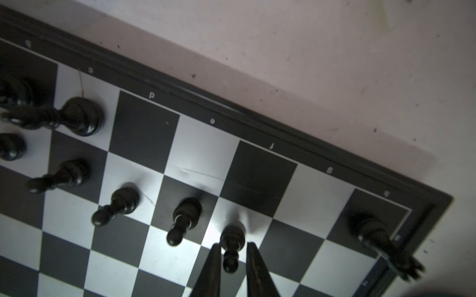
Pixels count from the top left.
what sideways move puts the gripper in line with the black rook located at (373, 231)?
8.0 centimeters to the right.

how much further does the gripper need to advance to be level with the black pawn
About 0.7 centimeters.

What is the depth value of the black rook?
About 9.3 centimeters.

